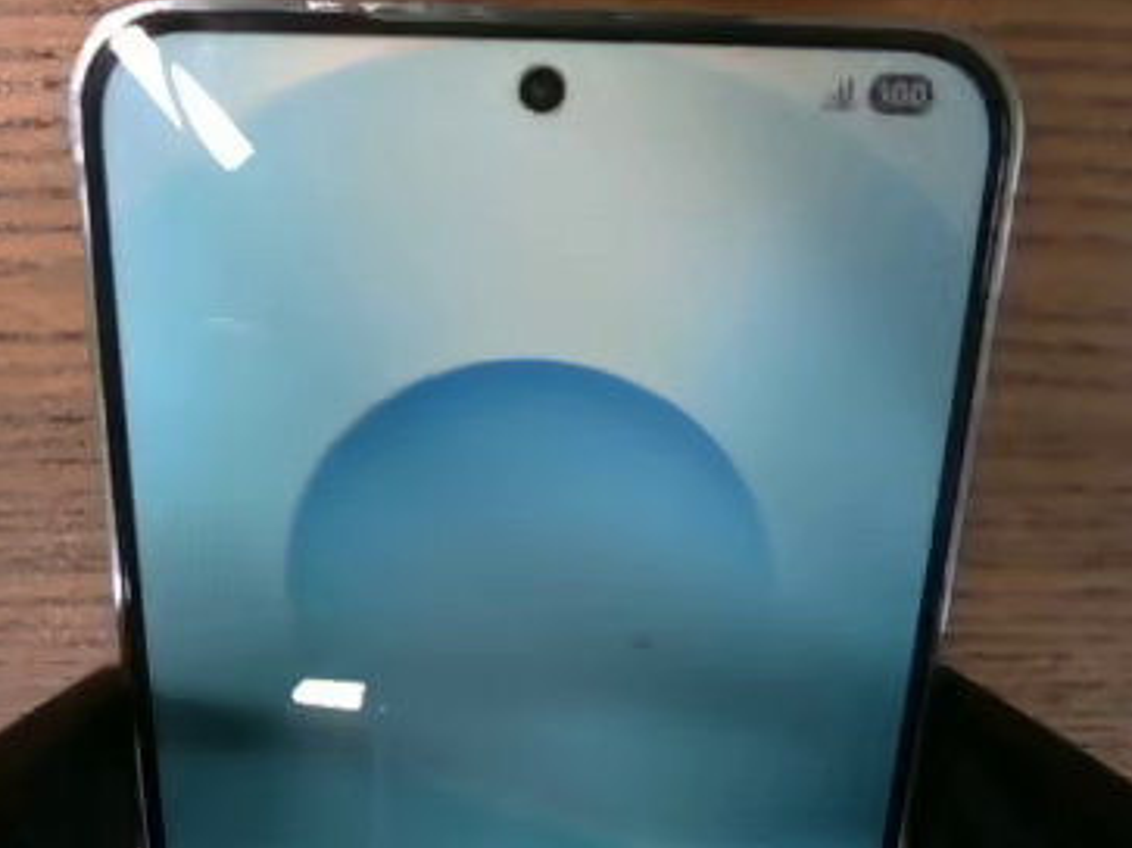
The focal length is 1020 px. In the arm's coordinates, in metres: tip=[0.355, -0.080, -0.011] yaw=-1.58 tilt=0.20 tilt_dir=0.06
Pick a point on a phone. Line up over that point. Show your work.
Phone: at (544, 266)
Where the gripper would land: (525, 720)
Offset right in the picture ≈ 0.001 m
Offset up in the picture ≈ 0.044 m
Picture right, in the arm's axes = (cos(yaw), sin(yaw)) = (cos(-1.58), sin(-1.58)) = (-0.009, -1.000)
Picture up, in the arm's axes = (-sin(yaw), cos(yaw)) = (1.000, -0.009)
Move = offset right × picture right + offset up × picture up = 0.001 × (-0.009, -1.000) + 0.044 × (1.000, -0.009) = (0.044, -0.001) m
New position = tip + move = (0.355, -0.080) + (0.044, -0.001) = (0.399, -0.081) m
Distance to move = √(0.044² + (-0.001)²) = 0.044 m
Lined up before moving (within 0.02 m)? 0.044 ≥ 0.02, so no
